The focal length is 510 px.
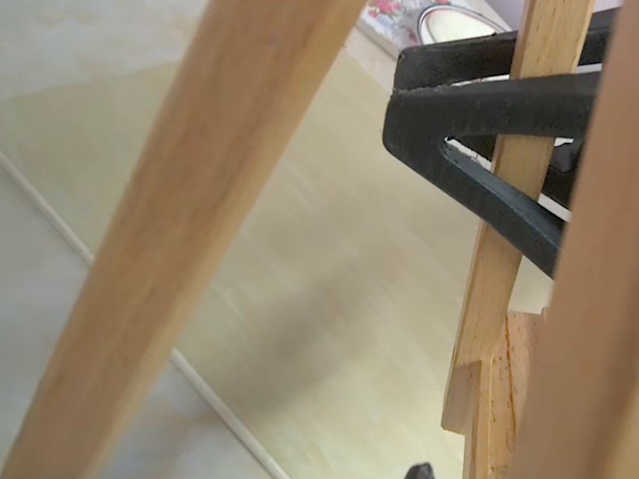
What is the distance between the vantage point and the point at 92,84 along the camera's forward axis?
0.426 meters

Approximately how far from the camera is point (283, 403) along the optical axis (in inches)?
13.01

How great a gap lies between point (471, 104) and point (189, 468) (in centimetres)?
25.3

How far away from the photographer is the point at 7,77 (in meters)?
0.414

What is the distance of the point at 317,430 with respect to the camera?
326 millimetres

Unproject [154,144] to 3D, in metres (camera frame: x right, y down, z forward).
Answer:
(-0.021, -0.013, 0.081)

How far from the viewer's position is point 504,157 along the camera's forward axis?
0.419 feet

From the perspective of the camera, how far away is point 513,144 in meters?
0.125

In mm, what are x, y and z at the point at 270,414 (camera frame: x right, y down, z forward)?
(-23, 94, 325)

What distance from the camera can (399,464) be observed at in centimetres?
32.4

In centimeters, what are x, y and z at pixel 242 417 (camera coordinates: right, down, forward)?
(-3.7, 9.3, 32.1)

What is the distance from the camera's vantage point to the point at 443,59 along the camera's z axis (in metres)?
0.129

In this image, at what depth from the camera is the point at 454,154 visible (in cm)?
12.9
